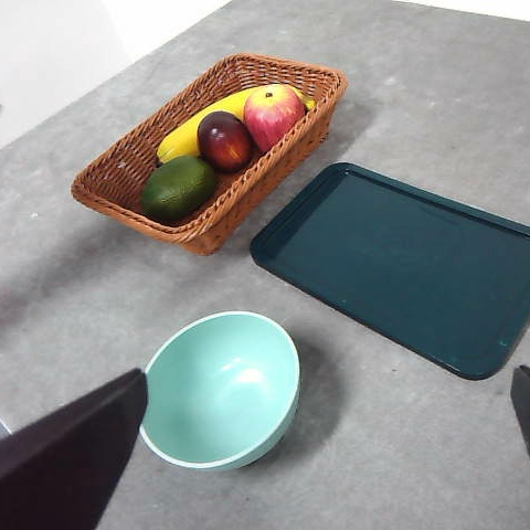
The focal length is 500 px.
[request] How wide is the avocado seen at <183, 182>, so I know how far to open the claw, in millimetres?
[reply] Roughly 60 millimetres.
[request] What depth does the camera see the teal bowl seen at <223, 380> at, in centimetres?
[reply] Roughly 40.9 centimetres.
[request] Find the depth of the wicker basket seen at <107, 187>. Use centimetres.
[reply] Roughly 55.3 centimetres.
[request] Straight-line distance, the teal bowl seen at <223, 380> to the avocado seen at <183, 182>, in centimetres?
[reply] Roughly 22.0 centimetres.
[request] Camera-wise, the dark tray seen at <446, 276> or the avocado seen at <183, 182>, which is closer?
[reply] The dark tray.
